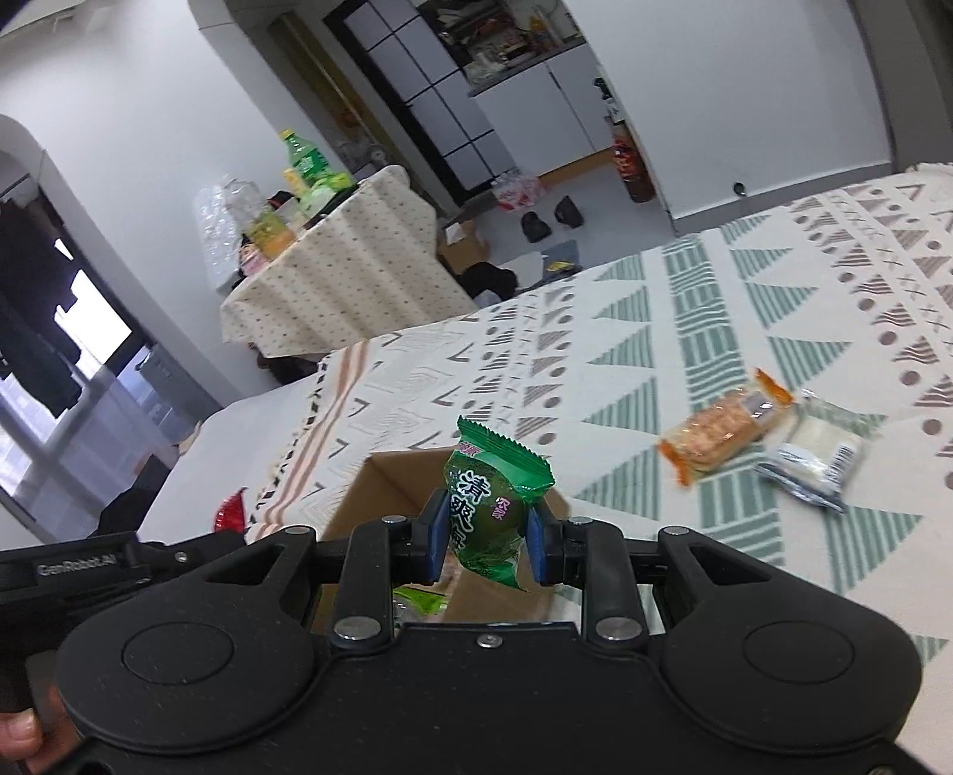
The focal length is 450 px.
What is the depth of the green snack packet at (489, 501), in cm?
13.8
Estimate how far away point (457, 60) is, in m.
2.335
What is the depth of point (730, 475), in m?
0.268
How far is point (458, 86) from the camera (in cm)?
251.2
